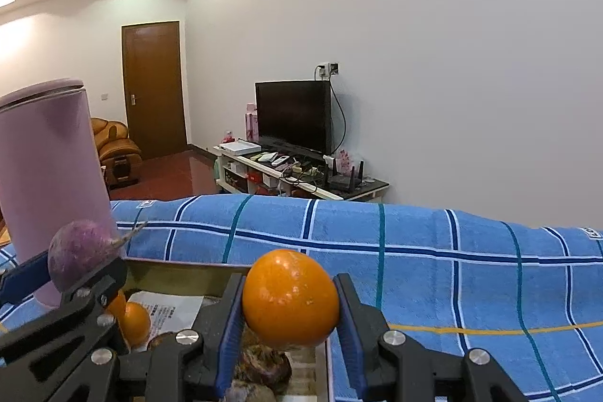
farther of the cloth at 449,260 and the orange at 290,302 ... cloth
